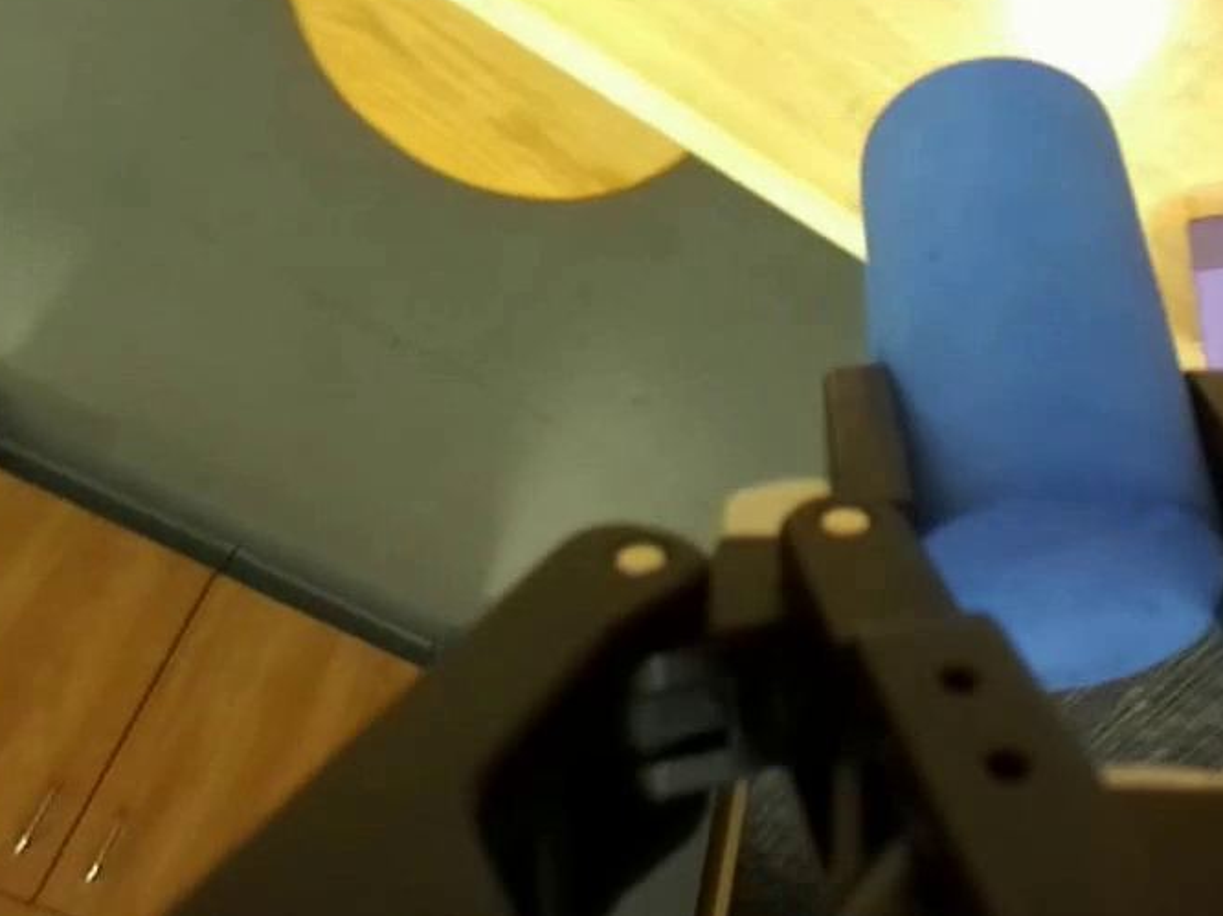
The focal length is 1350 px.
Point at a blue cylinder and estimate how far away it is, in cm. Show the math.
Position in the image: (1021, 335)
Edges: (902, 407), (1170, 335)
Span in the image = √((1170 − 902)² + (407 − 335)²) = 278 px
Real span ≈ 3.4 cm
Distance from the camera = focal length × real span / span in the image = 1350 × 3.4 / 278 = 16.5 cm
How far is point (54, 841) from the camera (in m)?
1.983
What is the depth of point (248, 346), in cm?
204.8
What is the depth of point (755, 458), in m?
2.097
